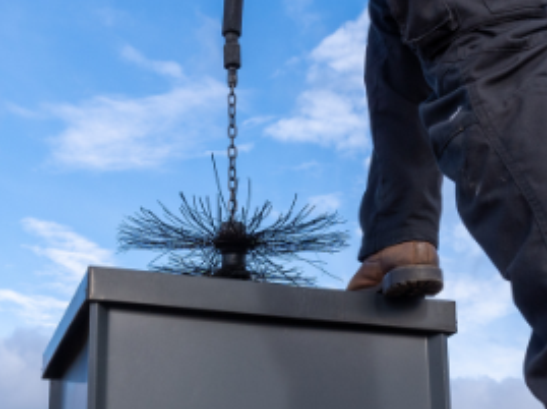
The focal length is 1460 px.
<question>Please report the distance between the lens and the metal chimney flashing seen at (x=238, y=304). Report lengths in centimeters. Leave out the unit.</question>
<answer>244</answer>
<question>What distance separates the metal chimney flashing seen at (x=238, y=304) from the brown leather boot seen at (x=401, y=271) in centimeters? Leave out the unit.</question>
<answer>28</answer>
